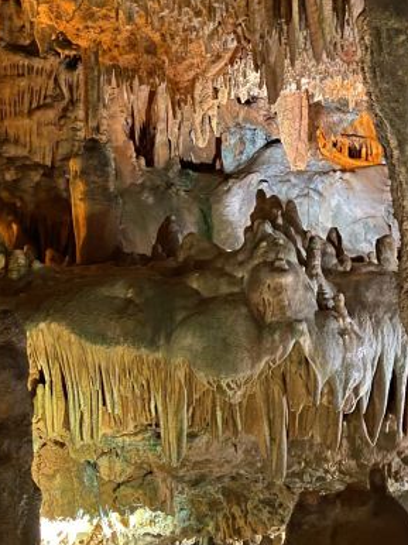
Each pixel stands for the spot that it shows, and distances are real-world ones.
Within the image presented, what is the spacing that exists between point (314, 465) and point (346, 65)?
14.0 feet

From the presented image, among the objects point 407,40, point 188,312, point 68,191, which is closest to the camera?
point 407,40

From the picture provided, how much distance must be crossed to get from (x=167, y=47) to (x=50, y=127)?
1580 mm

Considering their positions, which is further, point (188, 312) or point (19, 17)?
point (19, 17)

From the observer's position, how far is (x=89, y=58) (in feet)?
37.7

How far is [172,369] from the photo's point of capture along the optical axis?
8.48 metres

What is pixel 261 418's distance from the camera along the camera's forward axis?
8985mm

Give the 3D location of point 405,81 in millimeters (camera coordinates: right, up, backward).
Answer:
(876, 833, -4729)

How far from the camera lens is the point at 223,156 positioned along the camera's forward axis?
49.2ft

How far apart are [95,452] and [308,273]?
297 cm

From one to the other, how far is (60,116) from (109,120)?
1284mm

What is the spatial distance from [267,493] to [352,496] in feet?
22.5

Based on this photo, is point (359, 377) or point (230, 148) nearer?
point (359, 377)

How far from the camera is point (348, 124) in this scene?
15.2 metres

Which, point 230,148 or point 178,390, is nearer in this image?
point 178,390

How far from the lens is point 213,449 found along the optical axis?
1047 centimetres

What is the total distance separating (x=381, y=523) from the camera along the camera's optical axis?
4.76 m

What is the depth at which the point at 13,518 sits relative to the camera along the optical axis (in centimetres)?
487

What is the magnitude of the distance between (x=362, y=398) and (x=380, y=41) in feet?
15.9

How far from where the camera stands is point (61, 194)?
1132 cm

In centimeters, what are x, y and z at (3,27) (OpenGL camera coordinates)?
(-220, 269, -1166)

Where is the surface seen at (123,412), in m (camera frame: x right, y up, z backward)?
(-0.66, -1.15, -8.83)

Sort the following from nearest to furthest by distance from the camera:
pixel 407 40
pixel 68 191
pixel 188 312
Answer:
pixel 407 40 < pixel 188 312 < pixel 68 191
